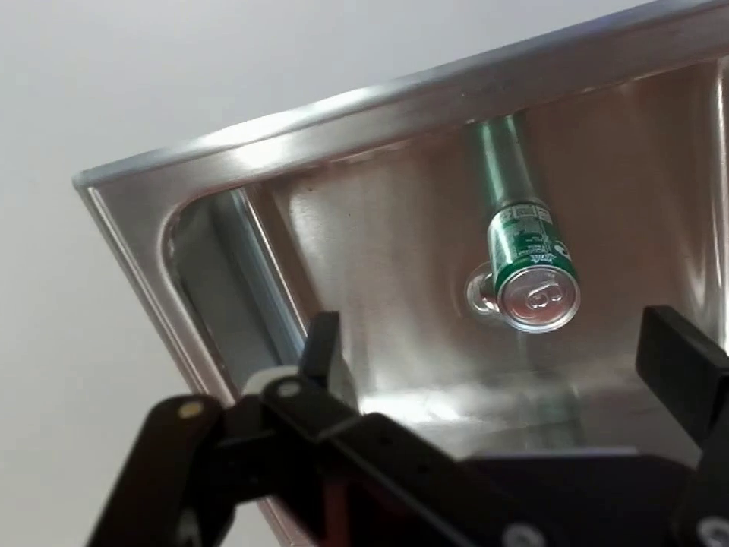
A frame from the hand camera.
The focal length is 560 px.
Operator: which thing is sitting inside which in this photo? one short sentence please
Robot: a green and silver can is in a metal sink.
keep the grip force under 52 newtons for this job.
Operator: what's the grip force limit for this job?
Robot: 52 newtons
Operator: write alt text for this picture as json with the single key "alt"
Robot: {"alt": "a green and silver drink can in a shiny metal sink, seen past black gripper fingers"}
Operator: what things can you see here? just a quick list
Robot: sink, drink can, drain, black gripper
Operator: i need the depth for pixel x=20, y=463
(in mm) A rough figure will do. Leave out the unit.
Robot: 503
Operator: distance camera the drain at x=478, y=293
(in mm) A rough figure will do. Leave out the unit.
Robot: 467
